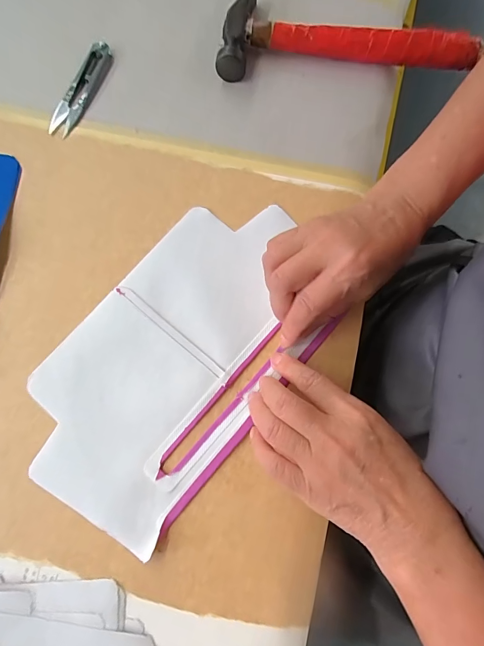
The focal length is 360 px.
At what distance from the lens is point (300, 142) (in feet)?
1.16

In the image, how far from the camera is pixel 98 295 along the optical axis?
0.31 m

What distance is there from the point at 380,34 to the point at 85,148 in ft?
0.97

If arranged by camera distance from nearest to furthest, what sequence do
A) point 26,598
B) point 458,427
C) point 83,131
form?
point 458,427 < point 26,598 < point 83,131

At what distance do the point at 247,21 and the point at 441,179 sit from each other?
0.24 m

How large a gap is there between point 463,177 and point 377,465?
22.4 cm

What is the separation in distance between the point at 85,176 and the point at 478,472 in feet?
1.22

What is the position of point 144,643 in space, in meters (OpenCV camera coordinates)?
(-0.070, 0.231, 0.261)

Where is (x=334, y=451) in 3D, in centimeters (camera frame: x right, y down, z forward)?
(5.8, 8.1, 22.7)

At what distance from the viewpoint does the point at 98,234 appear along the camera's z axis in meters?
0.32

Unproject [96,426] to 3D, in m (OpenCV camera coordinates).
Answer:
(-0.116, 0.082, 0.288)

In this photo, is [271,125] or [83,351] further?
[271,125]

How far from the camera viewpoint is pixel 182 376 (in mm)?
298

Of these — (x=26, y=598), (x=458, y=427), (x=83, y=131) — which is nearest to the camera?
(x=458, y=427)

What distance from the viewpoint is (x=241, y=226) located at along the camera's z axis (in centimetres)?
32.5

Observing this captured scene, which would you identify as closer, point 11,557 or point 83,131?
point 11,557

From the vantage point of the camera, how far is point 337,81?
13.76 inches

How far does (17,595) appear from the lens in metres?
0.27

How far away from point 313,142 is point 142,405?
0.957 ft

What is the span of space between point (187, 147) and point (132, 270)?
128 millimetres

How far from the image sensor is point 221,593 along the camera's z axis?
0.879ft

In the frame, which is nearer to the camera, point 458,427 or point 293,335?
point 458,427

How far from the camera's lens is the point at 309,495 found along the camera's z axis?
238 millimetres
